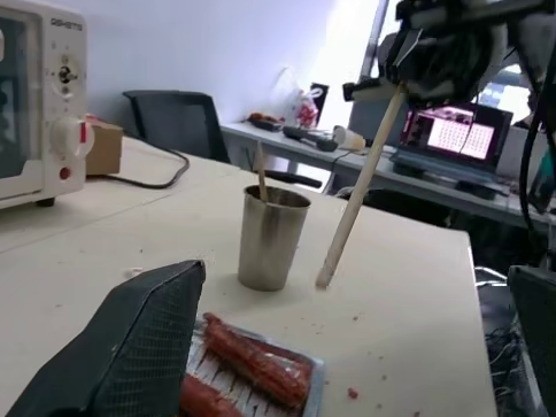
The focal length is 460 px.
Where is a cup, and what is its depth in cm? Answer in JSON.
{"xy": [271, 238], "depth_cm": 40.9}
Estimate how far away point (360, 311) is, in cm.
43.0
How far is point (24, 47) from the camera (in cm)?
39.3
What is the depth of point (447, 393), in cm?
33.7
